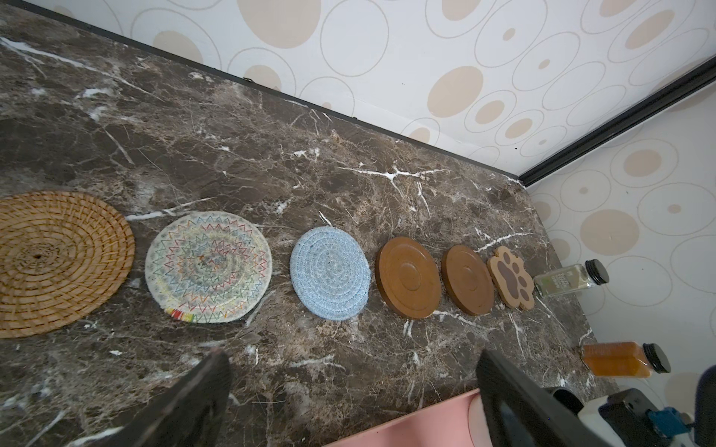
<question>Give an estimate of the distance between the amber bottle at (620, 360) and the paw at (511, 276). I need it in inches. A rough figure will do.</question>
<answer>roughly 9 in</answer>
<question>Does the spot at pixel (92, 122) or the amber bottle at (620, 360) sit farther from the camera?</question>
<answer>the amber bottle at (620, 360)</answer>
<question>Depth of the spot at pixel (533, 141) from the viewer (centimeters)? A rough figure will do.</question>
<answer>roughly 64 cm</answer>
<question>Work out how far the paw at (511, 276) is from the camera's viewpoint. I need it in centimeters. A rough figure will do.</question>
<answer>roughly 48 cm</answer>
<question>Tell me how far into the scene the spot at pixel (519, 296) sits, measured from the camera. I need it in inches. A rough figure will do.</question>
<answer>roughly 18 in</answer>
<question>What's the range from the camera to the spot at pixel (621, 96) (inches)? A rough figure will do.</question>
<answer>roughly 21 in</answer>
